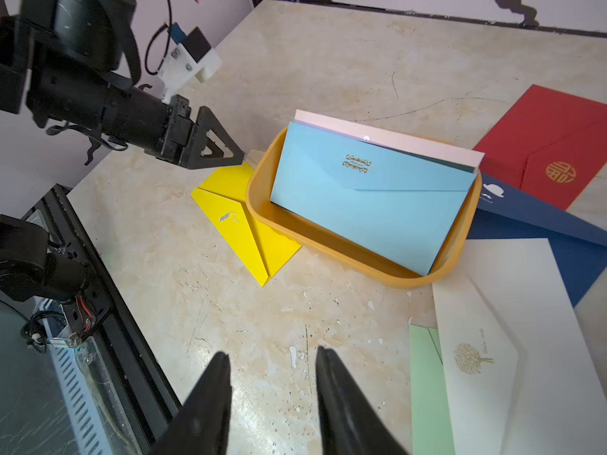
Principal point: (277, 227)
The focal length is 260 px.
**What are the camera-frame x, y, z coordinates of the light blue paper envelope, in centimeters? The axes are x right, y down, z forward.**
13.0, -2.2, 29.2

